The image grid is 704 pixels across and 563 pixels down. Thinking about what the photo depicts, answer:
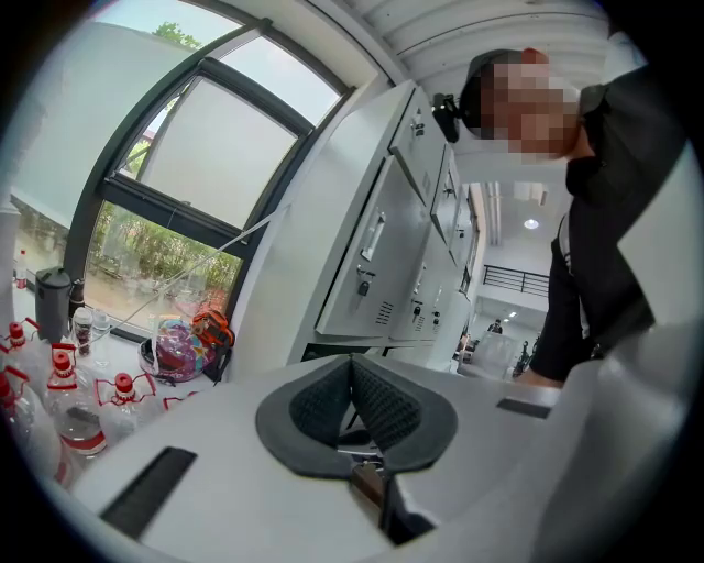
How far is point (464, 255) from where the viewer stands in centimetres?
107.3

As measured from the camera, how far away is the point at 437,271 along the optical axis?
0.667m

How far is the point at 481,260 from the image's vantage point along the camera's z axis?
4.812 metres

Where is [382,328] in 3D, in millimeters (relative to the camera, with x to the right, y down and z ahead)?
(91, 145, 455)

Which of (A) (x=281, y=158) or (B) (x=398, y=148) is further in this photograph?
(A) (x=281, y=158)

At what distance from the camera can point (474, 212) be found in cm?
425.0

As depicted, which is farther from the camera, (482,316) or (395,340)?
(482,316)

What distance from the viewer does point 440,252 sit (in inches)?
25.85

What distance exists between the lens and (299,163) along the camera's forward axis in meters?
0.841

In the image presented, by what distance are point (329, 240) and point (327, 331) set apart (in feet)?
0.579

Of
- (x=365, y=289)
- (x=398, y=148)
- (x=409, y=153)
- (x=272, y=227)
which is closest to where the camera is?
(x=365, y=289)

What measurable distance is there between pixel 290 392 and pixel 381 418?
5.1 cm

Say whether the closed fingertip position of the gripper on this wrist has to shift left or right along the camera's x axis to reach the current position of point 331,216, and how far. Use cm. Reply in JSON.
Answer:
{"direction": "left", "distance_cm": 4.9}

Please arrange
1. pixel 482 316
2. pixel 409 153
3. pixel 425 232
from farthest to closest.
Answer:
pixel 482 316, pixel 425 232, pixel 409 153

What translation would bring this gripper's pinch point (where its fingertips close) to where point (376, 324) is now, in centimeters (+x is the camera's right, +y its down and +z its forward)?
(6.2, 7.4, 32.0)

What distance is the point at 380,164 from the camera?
34.0 centimetres

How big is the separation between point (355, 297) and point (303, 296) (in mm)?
107

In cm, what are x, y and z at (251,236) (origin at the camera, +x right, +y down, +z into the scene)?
(-51.7, -21.2, 78.0)

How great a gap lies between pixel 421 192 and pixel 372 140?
0.733 feet

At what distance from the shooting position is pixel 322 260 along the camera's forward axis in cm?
31.0

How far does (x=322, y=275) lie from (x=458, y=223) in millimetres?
846

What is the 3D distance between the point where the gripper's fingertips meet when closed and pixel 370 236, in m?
0.259

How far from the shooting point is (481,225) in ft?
15.111

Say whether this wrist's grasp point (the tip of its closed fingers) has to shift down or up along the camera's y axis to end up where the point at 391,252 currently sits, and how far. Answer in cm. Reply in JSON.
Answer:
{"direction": "up", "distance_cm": 11.6}

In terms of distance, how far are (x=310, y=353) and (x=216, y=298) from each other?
77.6cm

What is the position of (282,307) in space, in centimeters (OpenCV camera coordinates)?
(-15.8, 7.0, 36.5)

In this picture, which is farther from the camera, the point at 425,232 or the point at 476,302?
the point at 476,302
